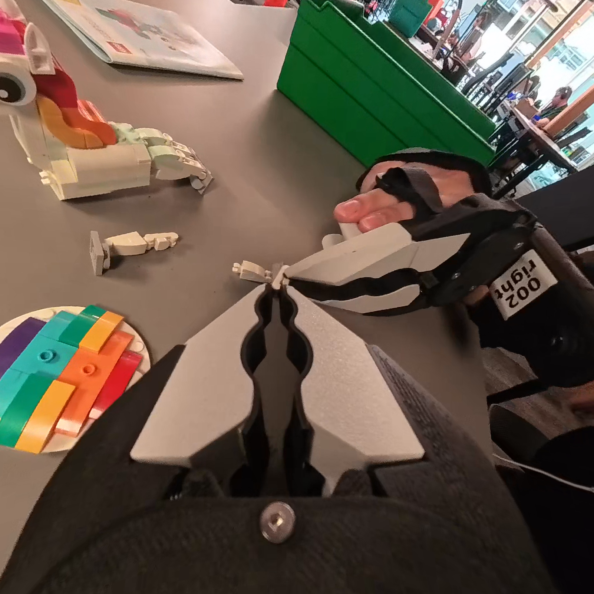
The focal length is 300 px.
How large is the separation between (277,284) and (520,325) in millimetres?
162

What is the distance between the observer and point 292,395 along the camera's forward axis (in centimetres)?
17.1

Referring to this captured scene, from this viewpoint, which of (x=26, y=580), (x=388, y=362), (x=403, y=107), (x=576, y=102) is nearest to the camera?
(x=26, y=580)

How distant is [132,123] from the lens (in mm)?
237

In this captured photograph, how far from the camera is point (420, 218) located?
166 mm

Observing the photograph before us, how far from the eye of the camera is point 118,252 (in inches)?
6.34

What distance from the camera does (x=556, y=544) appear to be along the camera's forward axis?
22.8cm

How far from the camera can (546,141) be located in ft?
10.843

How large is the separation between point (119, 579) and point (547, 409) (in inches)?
99.90

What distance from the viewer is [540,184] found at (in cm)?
436.2

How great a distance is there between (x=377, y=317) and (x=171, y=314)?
16.5 centimetres

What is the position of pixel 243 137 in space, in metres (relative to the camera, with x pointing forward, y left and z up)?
(0.312, 0.055, 0.159)

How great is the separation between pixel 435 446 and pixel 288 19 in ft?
2.859

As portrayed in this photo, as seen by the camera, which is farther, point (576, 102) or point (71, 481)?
point (576, 102)

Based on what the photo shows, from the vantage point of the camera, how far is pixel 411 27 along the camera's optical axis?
3.181 metres

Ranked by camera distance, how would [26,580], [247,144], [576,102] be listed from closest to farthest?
[26,580] < [247,144] < [576,102]

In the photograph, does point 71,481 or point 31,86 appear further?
point 31,86

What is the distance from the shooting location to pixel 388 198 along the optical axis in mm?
174

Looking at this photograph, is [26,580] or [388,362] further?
[388,362]

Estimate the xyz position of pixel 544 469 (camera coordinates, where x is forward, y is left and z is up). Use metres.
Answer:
(0.282, -0.232, -0.164)

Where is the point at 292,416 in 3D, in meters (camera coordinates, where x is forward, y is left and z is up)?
(0.163, 0.003, -0.068)

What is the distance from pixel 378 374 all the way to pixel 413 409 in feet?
0.044

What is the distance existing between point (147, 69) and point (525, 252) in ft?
1.162
